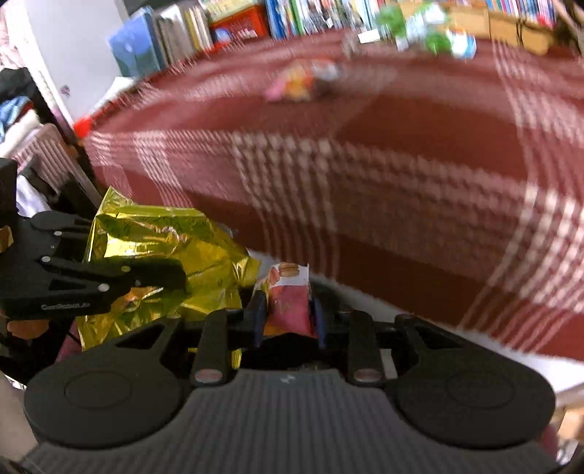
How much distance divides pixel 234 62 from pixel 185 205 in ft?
1.174

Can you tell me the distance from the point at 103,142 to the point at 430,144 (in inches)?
18.17

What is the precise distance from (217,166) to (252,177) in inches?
1.56

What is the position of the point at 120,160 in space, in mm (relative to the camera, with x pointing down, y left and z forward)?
(-111, 254, 344)

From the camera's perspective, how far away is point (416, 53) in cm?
28.8

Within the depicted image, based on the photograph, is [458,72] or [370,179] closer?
[370,179]

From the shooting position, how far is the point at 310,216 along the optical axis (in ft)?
0.628

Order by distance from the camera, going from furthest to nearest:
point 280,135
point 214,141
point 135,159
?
point 135,159 → point 214,141 → point 280,135

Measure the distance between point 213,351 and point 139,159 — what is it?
1.054ft

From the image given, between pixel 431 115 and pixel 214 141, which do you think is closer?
pixel 431 115

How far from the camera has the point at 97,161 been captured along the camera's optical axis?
40.2cm

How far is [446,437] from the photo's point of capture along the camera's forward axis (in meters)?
0.034

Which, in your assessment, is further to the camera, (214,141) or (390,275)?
(214,141)

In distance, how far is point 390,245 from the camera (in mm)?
161

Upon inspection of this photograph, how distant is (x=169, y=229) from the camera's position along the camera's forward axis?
190mm

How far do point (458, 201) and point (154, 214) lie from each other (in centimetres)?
19.8

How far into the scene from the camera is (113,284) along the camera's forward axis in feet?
0.500

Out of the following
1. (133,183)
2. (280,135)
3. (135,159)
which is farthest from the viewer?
(133,183)

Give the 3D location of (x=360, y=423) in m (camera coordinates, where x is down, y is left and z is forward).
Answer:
(0.036, -0.014, 0.041)

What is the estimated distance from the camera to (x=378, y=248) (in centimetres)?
16.9

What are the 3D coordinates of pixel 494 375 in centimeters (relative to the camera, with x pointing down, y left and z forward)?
(3.5, -5.1, 4.6)

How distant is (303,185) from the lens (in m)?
0.173

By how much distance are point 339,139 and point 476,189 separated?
86 millimetres
